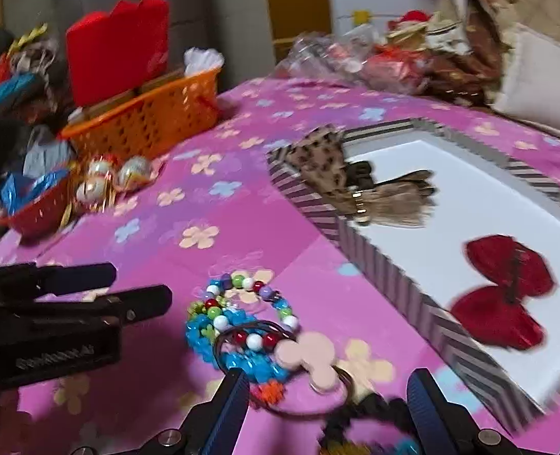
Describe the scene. Black gripper fingers reach over a pink flowered cloth where colorful beaded accessories lie in a pile. To the right is a white tray with striped sides holding a brown spotted bow and a red bow. An orange basket and other clutter sit in the background.
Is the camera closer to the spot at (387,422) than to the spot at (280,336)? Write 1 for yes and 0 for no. 1
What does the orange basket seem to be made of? Plastic.
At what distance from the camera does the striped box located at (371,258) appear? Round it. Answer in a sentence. The depth is 19 centimetres.
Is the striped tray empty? No, it holds bows.
